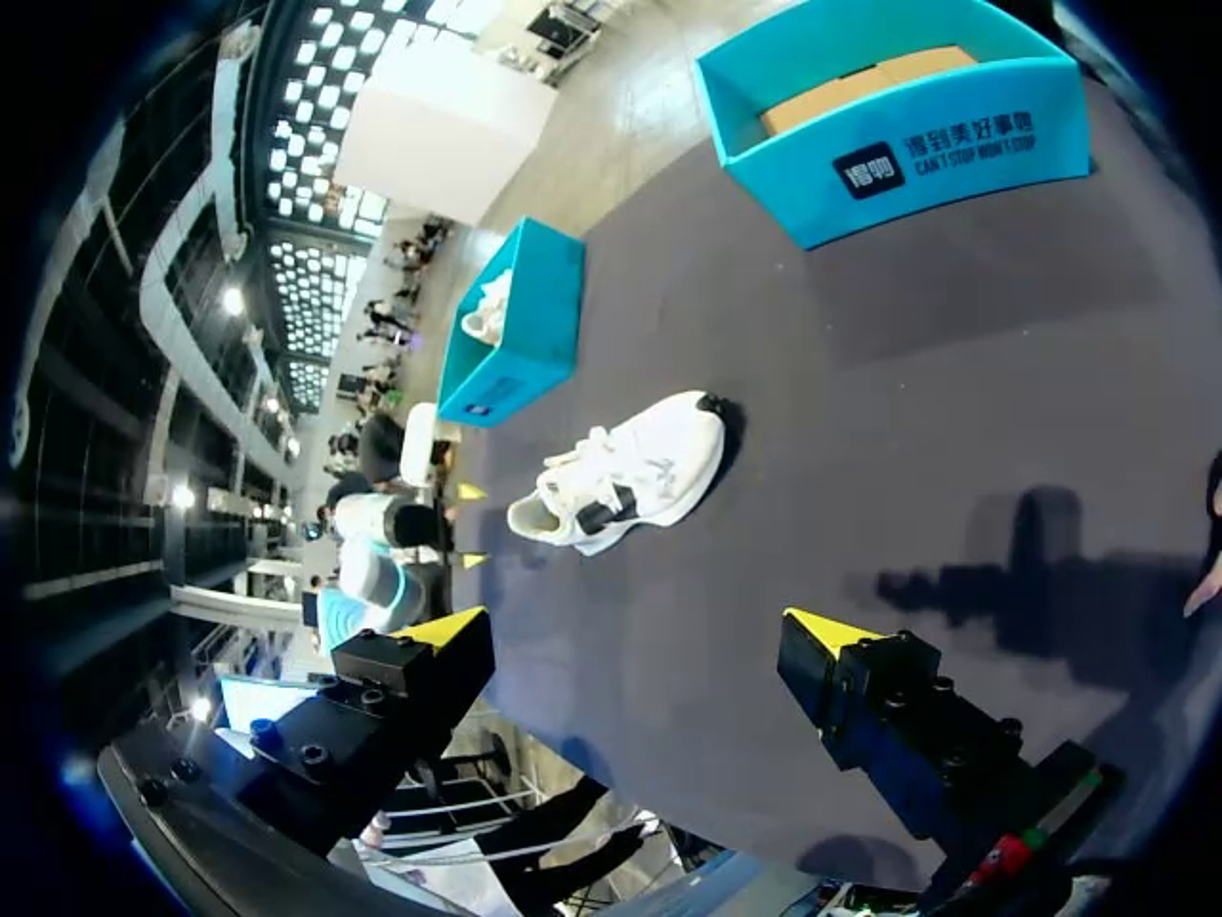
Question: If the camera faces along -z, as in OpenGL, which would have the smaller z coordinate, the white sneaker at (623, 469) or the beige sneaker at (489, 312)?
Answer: the beige sneaker

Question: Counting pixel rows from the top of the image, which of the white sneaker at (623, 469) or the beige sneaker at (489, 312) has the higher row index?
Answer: the white sneaker

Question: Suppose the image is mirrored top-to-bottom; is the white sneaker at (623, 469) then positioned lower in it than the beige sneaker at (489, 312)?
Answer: no

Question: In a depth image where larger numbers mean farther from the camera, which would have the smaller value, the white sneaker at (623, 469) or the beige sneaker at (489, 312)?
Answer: the white sneaker

